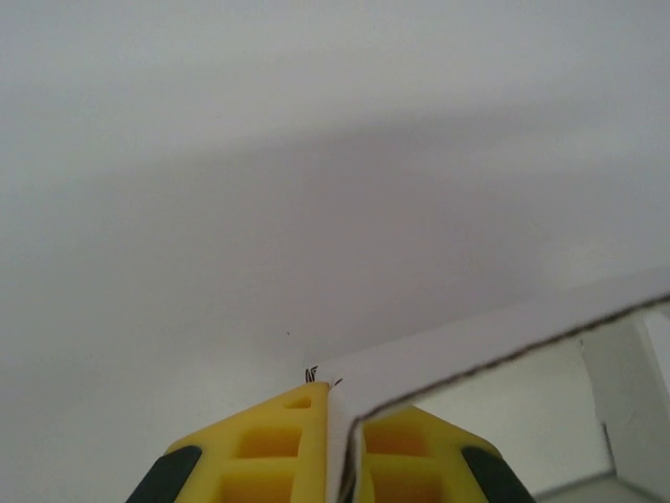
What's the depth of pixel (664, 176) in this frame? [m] 0.336 m
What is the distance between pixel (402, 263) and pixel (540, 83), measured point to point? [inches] 8.7 in
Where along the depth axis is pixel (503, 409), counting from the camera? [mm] 250 mm
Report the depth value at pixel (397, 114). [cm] 32.1 cm
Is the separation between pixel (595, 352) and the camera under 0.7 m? yes
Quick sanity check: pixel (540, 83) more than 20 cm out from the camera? yes
